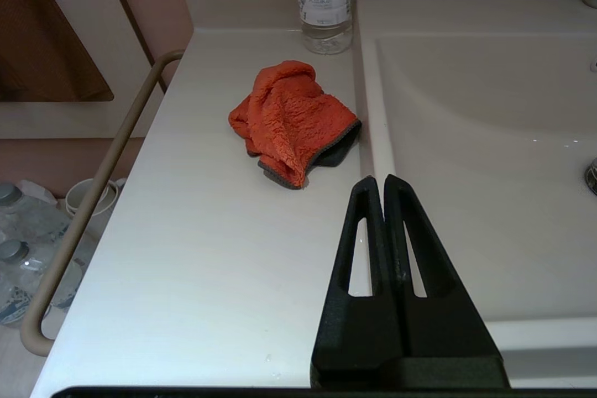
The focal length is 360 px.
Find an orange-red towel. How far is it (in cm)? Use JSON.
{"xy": [297, 127], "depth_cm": 32.8}
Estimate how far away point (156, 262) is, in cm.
28.4
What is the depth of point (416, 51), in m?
0.414
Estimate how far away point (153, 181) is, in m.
0.334
